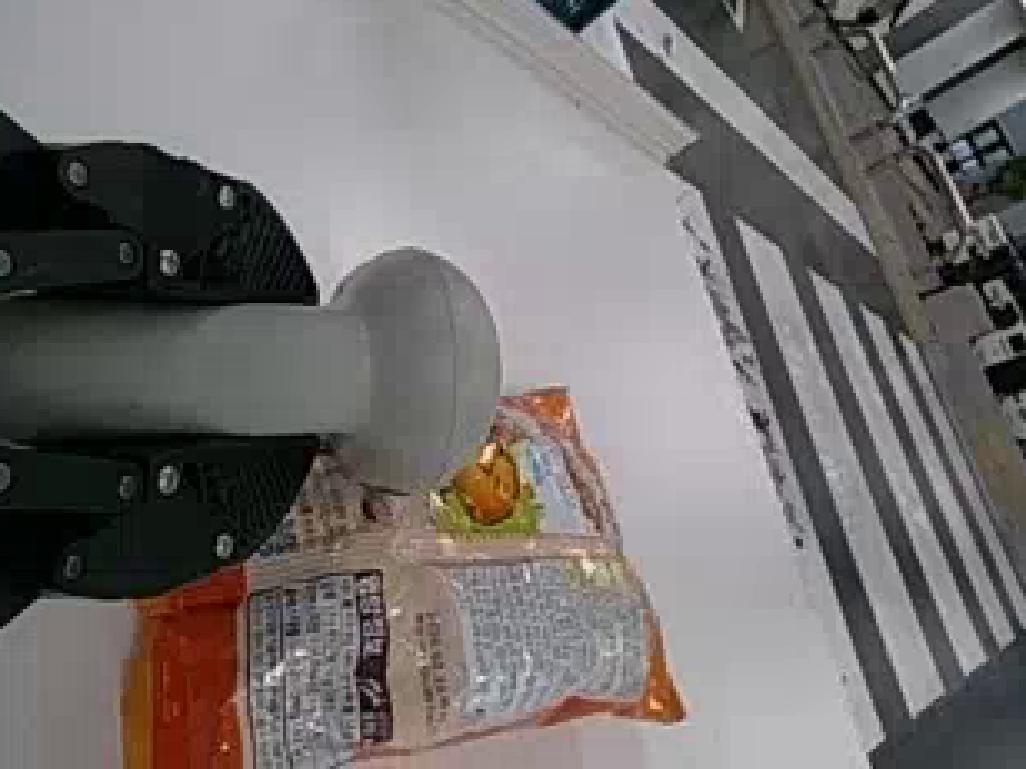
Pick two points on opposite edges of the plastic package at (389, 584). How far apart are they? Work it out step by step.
Real size ≈ 18.8 cm
Edge pixels: (145, 617), (620, 554)
Size in pixels = √((620 - 145)² + (617 - 554)²) = 479 px
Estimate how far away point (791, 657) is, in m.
0.522
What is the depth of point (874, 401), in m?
4.117
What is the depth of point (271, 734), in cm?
20.6
